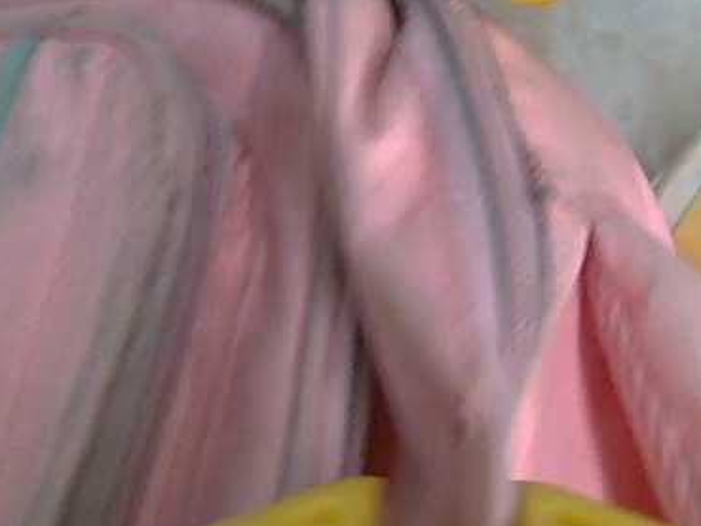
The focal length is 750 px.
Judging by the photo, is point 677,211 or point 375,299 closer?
point 375,299

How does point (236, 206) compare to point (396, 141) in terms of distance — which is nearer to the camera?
point (396, 141)

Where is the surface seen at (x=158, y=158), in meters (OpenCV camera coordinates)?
(-0.036, -0.020, 0.147)

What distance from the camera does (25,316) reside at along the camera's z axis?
0.143 metres

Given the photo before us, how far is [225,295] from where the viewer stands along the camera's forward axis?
13.2 cm

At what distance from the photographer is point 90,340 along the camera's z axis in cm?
13.7

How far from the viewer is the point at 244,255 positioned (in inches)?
5.27

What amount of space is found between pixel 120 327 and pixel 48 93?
0.059 m

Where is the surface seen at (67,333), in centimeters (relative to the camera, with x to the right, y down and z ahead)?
(-5.0, 1.2, 13.9)

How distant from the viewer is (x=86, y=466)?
130mm

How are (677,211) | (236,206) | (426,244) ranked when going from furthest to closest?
(677,211) → (236,206) → (426,244)

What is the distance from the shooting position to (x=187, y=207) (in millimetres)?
141

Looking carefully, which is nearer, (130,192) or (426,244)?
(426,244)

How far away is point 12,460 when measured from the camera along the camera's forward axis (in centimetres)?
13.3

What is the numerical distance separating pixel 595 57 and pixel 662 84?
0.087 feet

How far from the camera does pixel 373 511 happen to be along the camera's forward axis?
84 mm

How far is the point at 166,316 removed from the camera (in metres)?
0.135

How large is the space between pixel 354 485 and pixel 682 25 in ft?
0.795

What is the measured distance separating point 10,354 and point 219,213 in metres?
0.044

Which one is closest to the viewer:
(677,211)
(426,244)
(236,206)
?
(426,244)

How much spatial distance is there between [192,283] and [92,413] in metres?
0.027

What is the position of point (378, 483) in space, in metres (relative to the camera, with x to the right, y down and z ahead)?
(0.004, 0.026, 0.089)
